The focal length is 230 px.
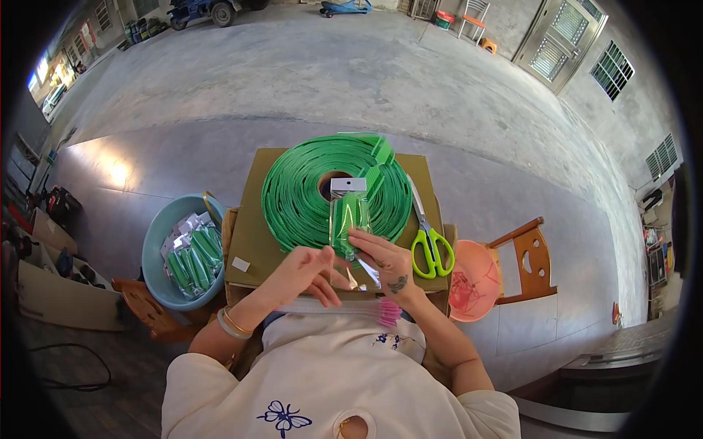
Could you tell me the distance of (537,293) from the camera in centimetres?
47.2

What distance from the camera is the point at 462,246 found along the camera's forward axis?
0.668 metres

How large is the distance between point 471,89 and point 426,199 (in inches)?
74.34

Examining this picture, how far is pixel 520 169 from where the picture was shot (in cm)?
122.9

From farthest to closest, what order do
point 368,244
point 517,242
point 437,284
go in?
point 517,242 > point 437,284 > point 368,244

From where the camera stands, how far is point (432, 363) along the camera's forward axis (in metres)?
0.340

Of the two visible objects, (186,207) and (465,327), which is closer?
(186,207)

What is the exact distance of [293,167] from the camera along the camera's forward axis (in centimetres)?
45.3

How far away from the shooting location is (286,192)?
0.426 metres

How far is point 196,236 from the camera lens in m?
0.563

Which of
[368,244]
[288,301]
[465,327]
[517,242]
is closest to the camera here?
[288,301]

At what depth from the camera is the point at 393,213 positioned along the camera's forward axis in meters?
0.425

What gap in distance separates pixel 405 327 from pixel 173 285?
0.694 meters

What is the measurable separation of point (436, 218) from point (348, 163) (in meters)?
0.230

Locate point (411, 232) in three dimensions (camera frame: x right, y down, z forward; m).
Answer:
(0.137, 0.026, 0.454)

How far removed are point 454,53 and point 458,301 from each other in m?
2.731

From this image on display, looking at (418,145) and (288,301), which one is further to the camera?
(418,145)

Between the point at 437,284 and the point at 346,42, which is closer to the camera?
the point at 437,284

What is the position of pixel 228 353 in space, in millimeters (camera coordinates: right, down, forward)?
(-189, 213, 278)

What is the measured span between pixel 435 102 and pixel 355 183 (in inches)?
56.42

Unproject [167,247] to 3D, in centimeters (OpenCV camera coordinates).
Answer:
(-56.4, 8.4, 54.2)

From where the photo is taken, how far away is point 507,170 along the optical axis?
3.906 feet

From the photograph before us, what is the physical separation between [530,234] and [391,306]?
51.9 cm
